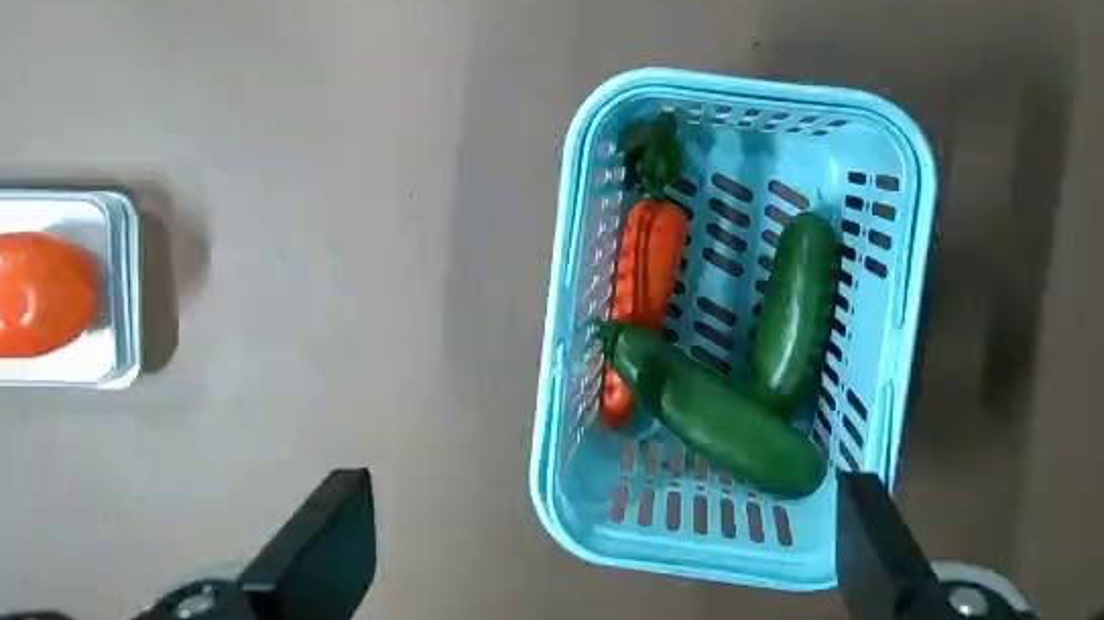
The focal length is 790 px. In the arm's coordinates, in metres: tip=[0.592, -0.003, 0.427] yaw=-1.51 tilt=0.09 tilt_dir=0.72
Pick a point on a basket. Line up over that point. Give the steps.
Basket: at (580, 222)
Spot straight below the gripper: (674, 257)
Gap right in the picture ≈ -0.047 m
Gap up in the picture ≈ 0.032 m
Picture right, in the arm's axes = (cos(yaw), sin(yaw)) = (cos(-1.51), sin(-1.51)) = (0.061, -0.998)
Picture up, in the arm's axes = (-sin(yaw), cos(yaw)) = (0.998, 0.061)
Move = gap right * picture right + gap up * picture up = -0.047 * (0.061, -0.998) + 0.032 * (0.998, 0.061) = (0.029, 0.049) m
Target = tip + move = (0.592, -0.003) + (0.029, 0.049) = (0.621, 0.046) m
Distance to move = sqrt(0.029^2 + 0.049^2) = 0.057 m
Already lined up (within 0.02 m)? 0.057 >= 0.02, so no
